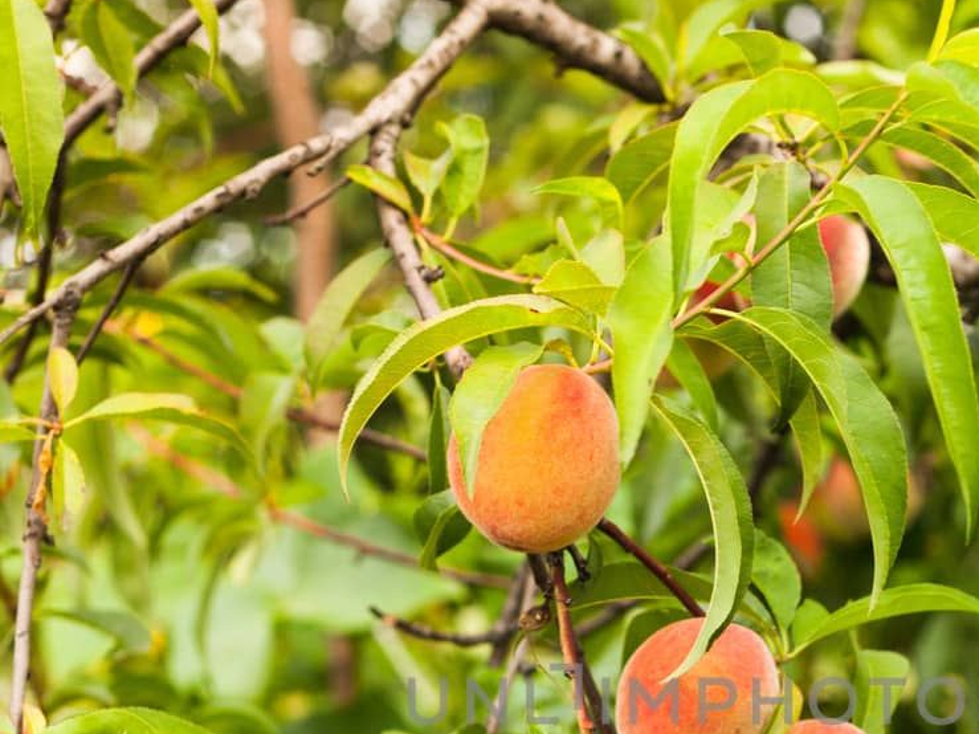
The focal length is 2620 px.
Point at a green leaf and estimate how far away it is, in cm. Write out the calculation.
Location: (929, 322)
Edge pixels: (890, 182), (971, 530)
Span in the image = √((971 - 890)² + (530 - 182)²) = 357 px
True span ≈ 11.0 cm
Depth = focal length · true span / span in the image = 2620 · 11.0 / 357 = 80.7 cm
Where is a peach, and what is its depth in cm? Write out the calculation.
Location: (543, 461)
Edge pixels: (502, 546), (586, 372)
Span in the image = √((586 - 502)² + (546 - 372)²) = 193 px
True span ≈ 6.2 cm
Depth = focal length · true span / span in the image = 2620 · 6.2 / 193 = 84.2 cm
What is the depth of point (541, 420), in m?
0.844
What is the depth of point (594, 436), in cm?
84.9
